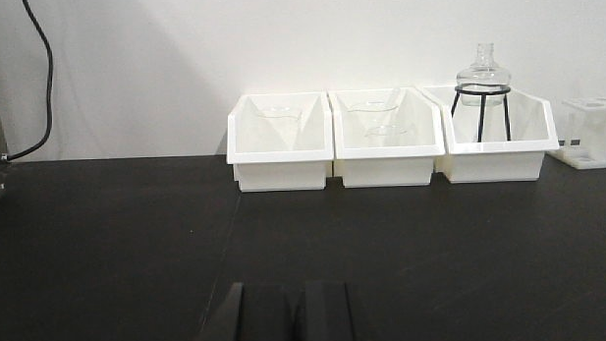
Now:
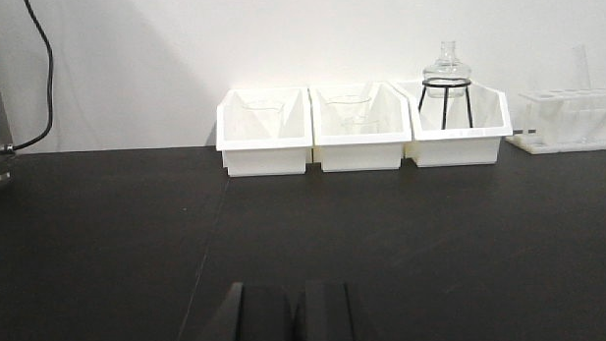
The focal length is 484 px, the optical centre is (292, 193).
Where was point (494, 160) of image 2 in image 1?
[536, 177]
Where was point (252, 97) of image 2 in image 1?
[267, 103]
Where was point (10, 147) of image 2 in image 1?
[4, 157]
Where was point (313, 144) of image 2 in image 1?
[334, 158]
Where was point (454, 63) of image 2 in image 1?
[492, 68]
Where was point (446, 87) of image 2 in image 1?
[483, 95]
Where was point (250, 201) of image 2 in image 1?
[264, 222]
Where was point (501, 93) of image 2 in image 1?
[545, 102]
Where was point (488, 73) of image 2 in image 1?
[526, 78]
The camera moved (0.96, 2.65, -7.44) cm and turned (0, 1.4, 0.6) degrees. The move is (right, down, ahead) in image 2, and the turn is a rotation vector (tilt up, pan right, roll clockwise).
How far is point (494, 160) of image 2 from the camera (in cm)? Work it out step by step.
In image 1: (536, 177)
Lens distortion: small
Corrected for the turn = (536, 177) rotated by (0, -1.4, -0.6) degrees = (521, 175)
Disparity in x = 521 - 494 = 27 px
Pixels from centre = 521 - 292 = 229 px
Depth = (focal length * move right - pixels from centre * move ahead) / disparity = (484 * 0.96 - 229 * (-7.44)) / 27 = (464.64 - (-1703.76)) / 27 = 2168.4 / 27 = 80.3 cm
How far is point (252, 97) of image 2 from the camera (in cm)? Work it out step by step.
In image 1: (267, 103)
Lens distortion: small
Corrected for the turn = (267, 103) rotated by (0, -1.4, -0.6) degrees = (254, 103)
Disparity in y = 103 - 97 = 6 px, too small to triangulate
Depth: about 94.8 cm
